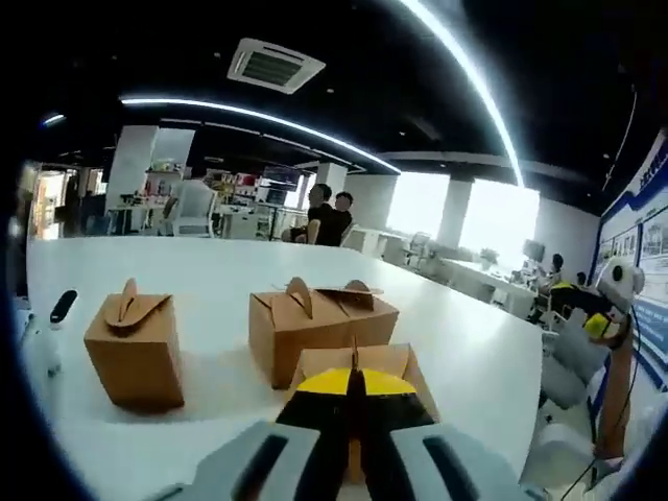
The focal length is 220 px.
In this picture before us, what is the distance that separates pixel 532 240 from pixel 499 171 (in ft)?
5.350

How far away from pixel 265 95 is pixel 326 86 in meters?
0.973

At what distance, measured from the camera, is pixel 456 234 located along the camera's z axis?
432.2cm

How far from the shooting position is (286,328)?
0.206 metres

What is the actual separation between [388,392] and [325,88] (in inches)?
127.87

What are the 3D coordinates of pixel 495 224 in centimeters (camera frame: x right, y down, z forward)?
(294.9, -87.1, 372.1)

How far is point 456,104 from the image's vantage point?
1998 millimetres

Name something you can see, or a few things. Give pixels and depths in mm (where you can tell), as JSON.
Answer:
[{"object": "single box", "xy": [134, 350]}, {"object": "brown paper box", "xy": [402, 362]}, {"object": "white table", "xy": [459, 344], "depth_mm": 407}]

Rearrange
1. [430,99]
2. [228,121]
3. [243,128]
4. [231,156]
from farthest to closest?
[231,156] → [243,128] → [228,121] → [430,99]

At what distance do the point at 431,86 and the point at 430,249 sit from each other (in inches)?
133.26

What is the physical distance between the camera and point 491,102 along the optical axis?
1.367 meters

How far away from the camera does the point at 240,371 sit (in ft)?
0.740

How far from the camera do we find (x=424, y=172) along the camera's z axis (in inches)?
187.84

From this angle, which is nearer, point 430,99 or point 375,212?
point 430,99

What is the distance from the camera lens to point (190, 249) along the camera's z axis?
627mm

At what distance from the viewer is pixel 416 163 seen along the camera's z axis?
472.5 cm

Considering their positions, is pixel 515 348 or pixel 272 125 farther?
pixel 272 125

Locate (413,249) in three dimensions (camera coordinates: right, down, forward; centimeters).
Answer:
(136.7, -38.2, 457.6)
